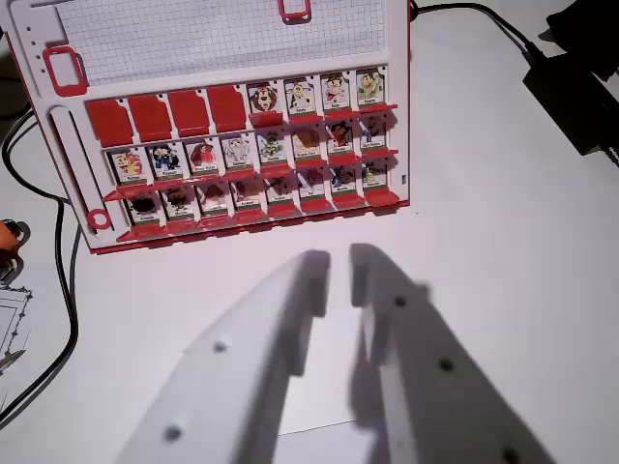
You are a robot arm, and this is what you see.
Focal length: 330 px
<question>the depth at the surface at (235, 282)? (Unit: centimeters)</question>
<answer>approximately 30.8 cm</answer>
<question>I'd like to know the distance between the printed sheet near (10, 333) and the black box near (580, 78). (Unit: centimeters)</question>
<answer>approximately 63.5 cm</answer>
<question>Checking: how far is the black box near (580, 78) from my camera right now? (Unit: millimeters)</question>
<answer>approximately 381 mm</answer>
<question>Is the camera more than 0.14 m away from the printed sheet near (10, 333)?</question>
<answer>yep</answer>
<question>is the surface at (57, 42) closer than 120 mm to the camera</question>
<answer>nope</answer>
